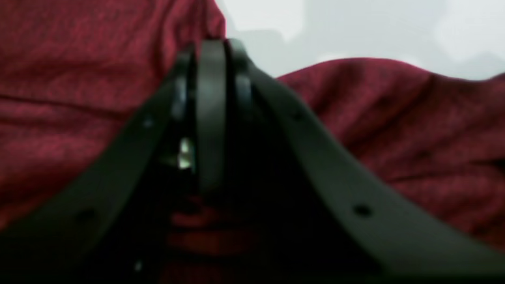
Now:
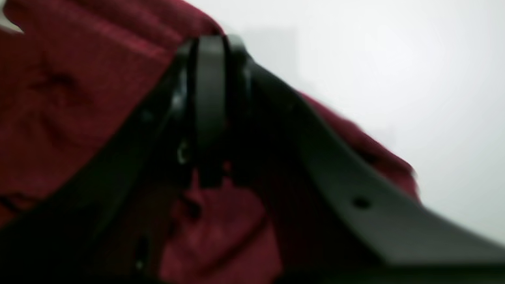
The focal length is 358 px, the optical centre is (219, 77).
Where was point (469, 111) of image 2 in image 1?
out of view
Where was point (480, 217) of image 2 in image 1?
out of view
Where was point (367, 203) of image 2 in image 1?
on the gripper
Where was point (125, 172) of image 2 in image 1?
on the gripper
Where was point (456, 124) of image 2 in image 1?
out of view
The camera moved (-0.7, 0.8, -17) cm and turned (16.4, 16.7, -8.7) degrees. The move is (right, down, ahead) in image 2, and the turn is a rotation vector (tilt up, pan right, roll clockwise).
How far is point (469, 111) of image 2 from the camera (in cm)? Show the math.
Match in image 1: out of view, so can't triangulate
Depth by eye: about 27.6 cm
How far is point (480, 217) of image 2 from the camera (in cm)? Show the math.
Match in image 1: out of view, so can't triangulate
Depth by eye: about 26.4 cm
